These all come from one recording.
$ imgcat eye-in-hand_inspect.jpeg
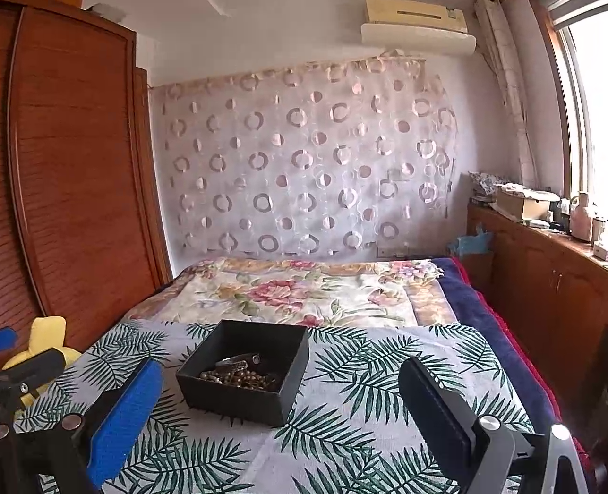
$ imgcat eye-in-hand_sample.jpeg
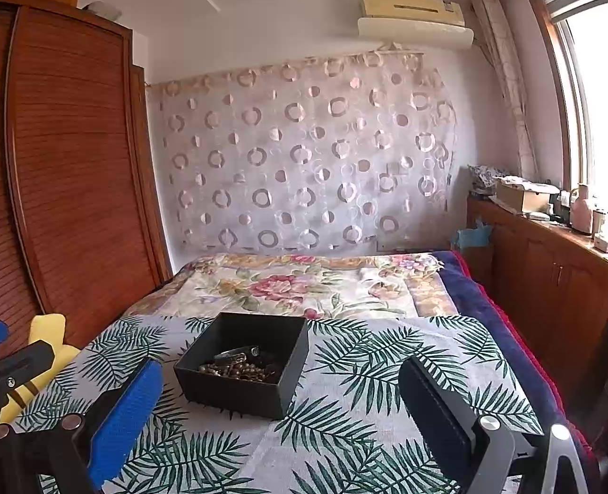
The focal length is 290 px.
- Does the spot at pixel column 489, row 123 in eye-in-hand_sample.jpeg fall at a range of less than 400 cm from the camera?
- Yes.
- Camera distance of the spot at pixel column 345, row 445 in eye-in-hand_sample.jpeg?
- 23.0 cm.
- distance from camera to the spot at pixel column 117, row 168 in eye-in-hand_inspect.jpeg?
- 108.8 cm.
